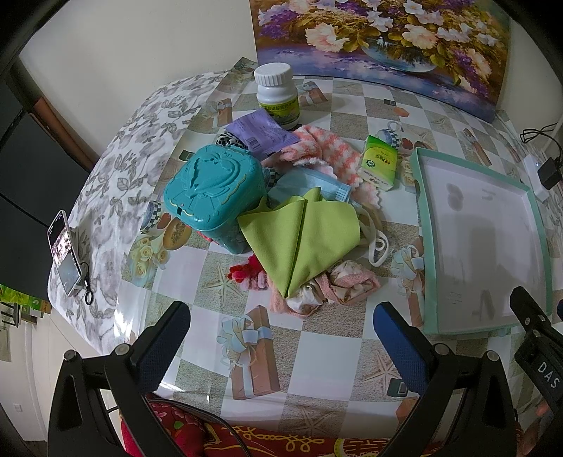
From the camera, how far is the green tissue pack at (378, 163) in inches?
Depth: 9.3 in.
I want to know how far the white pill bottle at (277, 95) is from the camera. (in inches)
About 9.9 in.
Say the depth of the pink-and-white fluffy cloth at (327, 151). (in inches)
Its depth is about 9.7 in.
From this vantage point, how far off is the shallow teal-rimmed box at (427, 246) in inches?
About 8.2 in from the camera.
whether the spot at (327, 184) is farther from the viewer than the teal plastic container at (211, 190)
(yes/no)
yes
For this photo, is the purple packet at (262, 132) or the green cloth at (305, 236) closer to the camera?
The green cloth is in front.
